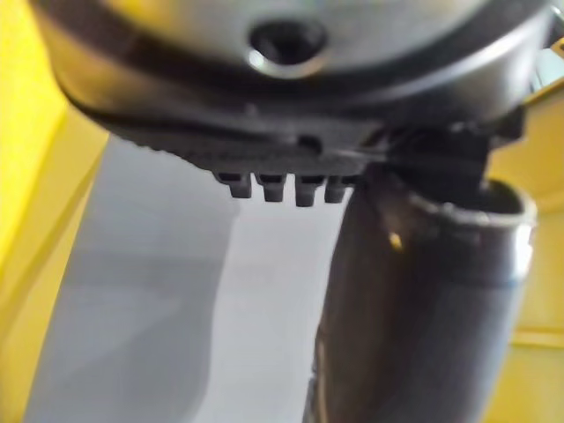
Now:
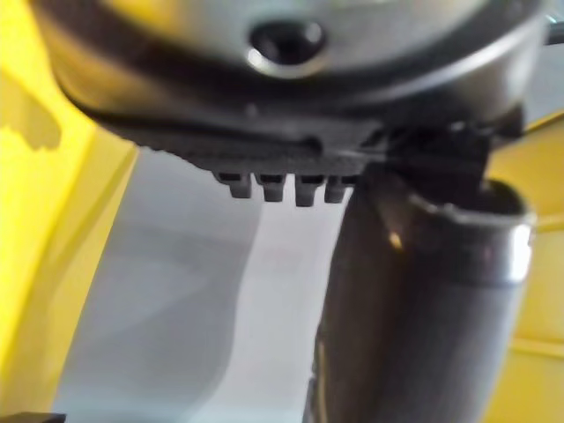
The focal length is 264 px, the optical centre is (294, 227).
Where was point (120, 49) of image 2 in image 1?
on the gripper
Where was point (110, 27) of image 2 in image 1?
on the gripper
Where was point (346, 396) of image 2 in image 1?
on the gripper
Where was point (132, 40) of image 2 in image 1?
on the gripper
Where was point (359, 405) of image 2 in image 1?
on the gripper
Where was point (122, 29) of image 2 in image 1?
on the gripper
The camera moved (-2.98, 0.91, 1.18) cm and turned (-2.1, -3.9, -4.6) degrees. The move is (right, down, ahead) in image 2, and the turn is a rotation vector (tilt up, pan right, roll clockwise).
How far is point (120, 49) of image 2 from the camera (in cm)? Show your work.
In image 1: it moves with the camera, so can't triangulate
Depth ≈ 4.3 cm
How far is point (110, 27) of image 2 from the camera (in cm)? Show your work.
In image 1: it moves with the camera, so can't triangulate
Depth ≈ 4.2 cm
